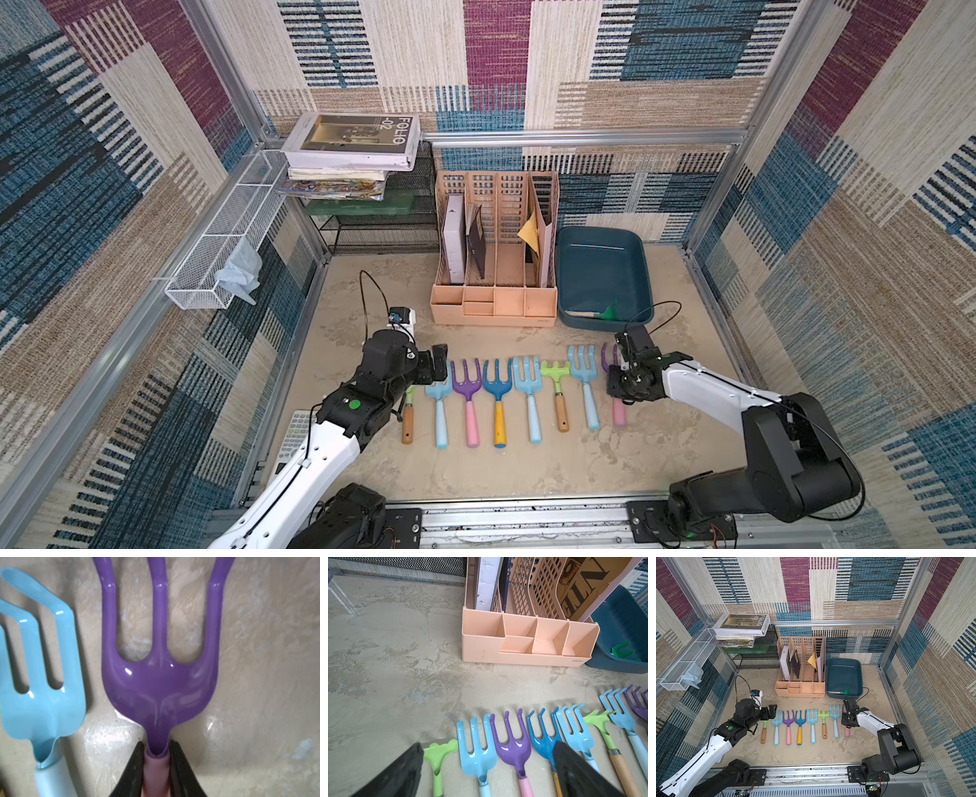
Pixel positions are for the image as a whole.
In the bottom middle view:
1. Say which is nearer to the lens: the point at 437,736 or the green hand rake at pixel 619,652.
the point at 437,736
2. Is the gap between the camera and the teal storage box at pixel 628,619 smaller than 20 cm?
no
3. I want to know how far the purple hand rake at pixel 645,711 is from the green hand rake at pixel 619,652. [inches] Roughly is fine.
7 in
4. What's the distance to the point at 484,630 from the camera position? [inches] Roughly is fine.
12 in
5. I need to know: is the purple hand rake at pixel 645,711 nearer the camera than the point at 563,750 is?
no
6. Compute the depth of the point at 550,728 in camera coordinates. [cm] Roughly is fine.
29 cm
